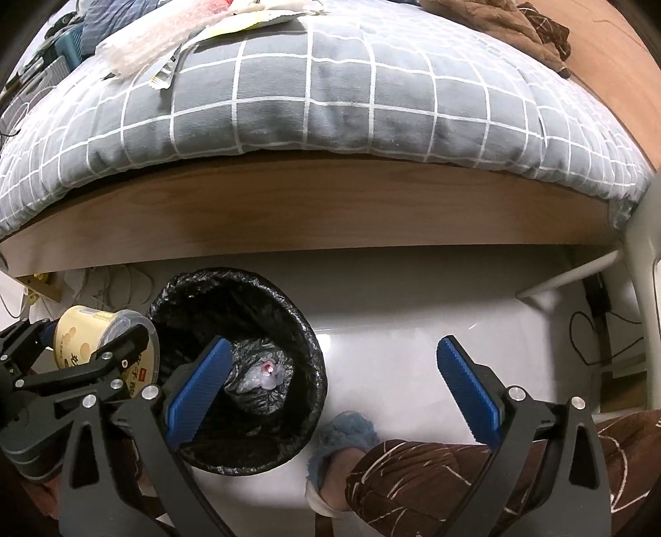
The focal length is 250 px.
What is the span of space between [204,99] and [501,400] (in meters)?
0.223

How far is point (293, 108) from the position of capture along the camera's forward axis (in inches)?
5.68

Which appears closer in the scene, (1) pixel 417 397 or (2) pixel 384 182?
(2) pixel 384 182

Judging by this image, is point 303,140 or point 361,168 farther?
point 361,168

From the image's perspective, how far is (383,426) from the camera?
48.3cm

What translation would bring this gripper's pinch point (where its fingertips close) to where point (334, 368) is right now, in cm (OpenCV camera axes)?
(-0.4, 18.0, 39.9)

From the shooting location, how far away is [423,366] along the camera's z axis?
21.27 inches

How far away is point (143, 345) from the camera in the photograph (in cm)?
12.7

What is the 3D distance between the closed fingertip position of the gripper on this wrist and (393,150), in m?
0.144

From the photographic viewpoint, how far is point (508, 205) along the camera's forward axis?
0.916 feet

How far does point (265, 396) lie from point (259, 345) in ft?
0.372

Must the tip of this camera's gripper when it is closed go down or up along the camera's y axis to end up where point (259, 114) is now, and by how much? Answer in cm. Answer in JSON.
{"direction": "up", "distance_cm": 13.9}

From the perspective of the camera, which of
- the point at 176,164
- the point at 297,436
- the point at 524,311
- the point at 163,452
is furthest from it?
the point at 524,311

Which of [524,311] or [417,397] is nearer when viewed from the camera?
[417,397]

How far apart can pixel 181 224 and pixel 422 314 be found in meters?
0.538

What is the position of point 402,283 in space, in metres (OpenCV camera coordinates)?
(0.162, 0.035, 0.613)

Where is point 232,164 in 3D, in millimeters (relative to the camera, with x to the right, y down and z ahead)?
(-90, -92, 196)

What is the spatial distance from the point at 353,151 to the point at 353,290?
0.442 meters

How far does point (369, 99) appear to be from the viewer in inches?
5.80

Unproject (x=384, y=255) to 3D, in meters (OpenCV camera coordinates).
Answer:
(0.122, -0.036, 0.638)

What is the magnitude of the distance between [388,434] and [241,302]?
42.4cm

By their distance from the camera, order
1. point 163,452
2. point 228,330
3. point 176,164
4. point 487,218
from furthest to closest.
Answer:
1. point 228,330
2. point 487,218
3. point 176,164
4. point 163,452

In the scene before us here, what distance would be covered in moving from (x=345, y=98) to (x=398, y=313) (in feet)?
1.677

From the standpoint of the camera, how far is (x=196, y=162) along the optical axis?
7.53 inches

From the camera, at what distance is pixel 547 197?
25.7cm

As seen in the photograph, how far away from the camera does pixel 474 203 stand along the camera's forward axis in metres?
0.278

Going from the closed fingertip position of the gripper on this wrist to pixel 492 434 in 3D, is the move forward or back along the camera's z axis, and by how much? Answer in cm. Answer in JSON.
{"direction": "back", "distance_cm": 7.5}
